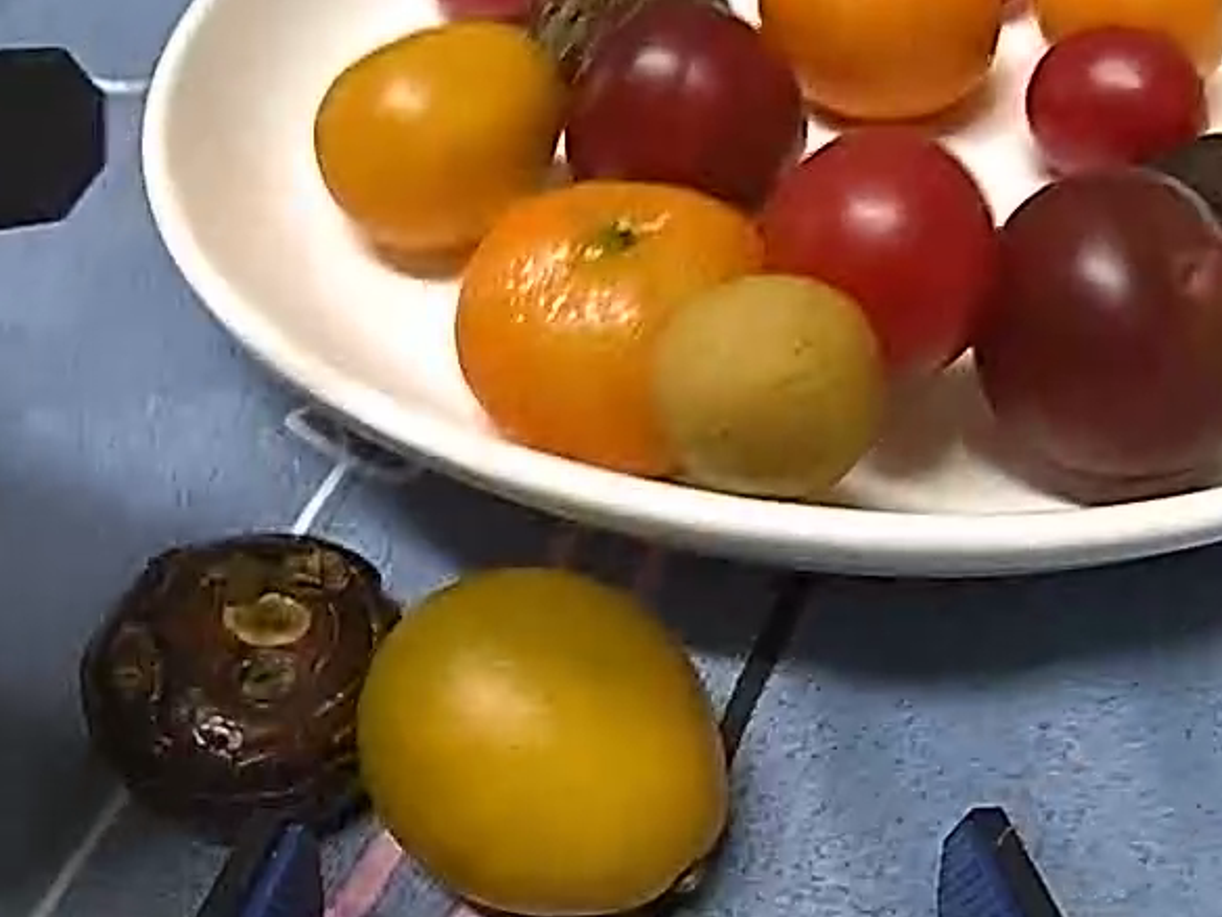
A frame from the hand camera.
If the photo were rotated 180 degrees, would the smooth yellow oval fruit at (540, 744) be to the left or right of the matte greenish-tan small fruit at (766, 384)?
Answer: right
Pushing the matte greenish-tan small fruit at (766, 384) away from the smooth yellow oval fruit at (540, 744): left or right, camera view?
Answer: right
